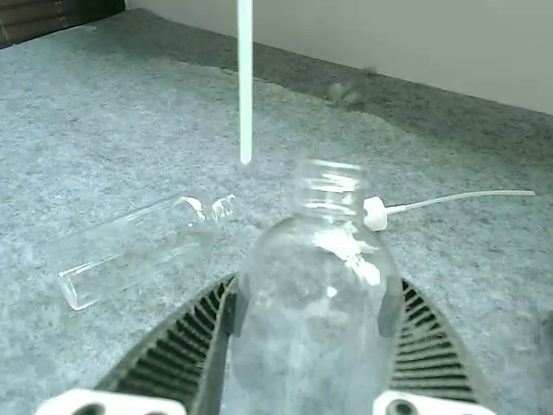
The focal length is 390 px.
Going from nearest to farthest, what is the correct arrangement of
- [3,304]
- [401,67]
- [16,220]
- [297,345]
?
[297,345], [3,304], [16,220], [401,67]

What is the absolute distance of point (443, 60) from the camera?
1.359ft

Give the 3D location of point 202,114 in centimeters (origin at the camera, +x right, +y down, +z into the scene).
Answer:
(-8.6, -9.5, 39.6)

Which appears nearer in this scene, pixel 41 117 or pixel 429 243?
pixel 429 243

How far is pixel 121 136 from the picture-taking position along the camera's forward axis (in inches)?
14.45

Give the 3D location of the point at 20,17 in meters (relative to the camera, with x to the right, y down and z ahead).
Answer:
(-0.392, -0.279, 0.568)

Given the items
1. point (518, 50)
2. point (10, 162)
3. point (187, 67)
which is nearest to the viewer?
point (10, 162)

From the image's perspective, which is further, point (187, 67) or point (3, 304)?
point (187, 67)

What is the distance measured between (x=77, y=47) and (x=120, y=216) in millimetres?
381

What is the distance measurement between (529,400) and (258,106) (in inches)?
12.96

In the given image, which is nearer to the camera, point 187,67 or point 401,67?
point 401,67

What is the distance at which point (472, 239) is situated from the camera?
26.3cm

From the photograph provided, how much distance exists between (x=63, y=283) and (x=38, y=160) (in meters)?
0.154

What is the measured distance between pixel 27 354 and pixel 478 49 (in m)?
0.443

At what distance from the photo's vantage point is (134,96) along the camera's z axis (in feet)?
1.404

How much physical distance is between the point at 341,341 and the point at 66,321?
18.6 cm

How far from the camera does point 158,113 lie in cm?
39.8

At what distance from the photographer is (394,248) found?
0.258 m

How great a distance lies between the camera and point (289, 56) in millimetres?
504

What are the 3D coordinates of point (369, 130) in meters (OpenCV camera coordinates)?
(0.078, -0.073, 0.369)

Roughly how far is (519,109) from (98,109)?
16.88 inches

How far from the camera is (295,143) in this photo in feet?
1.159

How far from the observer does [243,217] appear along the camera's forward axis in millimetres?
282
